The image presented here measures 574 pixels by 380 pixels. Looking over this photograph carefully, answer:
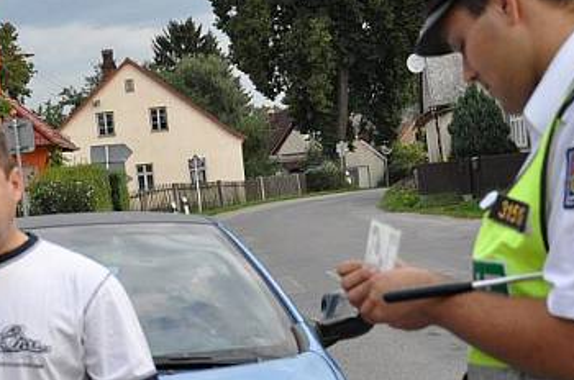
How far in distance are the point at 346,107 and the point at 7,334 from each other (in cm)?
5541

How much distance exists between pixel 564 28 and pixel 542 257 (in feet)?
1.39

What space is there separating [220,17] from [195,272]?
53795mm

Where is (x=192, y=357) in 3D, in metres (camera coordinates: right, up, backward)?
(-0.36, -0.64, -4.36)

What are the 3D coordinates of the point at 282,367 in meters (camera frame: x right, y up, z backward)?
(-0.02, -0.66, -4.27)

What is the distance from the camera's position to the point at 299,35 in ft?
180

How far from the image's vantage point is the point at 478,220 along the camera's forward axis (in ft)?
86.2

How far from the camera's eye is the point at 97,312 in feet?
8.45

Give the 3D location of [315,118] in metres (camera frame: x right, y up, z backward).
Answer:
(1.38, 3.53, -57.13)

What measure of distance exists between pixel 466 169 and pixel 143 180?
36.4 meters

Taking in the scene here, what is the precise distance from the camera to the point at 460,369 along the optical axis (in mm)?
9057

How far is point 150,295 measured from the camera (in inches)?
186

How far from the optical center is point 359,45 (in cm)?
5649

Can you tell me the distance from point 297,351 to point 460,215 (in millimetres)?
25076

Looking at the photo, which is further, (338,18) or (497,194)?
(338,18)

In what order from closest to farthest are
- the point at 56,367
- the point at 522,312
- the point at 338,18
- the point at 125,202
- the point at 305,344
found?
the point at 522,312, the point at 56,367, the point at 305,344, the point at 125,202, the point at 338,18

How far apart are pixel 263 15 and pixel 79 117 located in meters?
17.4

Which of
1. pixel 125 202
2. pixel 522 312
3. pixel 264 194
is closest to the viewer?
pixel 522 312

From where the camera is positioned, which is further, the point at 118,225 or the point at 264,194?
the point at 264,194

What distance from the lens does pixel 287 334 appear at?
4593mm

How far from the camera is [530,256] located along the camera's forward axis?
6.84 feet

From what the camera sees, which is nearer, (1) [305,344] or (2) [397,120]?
(1) [305,344]

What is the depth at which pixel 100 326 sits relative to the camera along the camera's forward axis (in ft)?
8.44
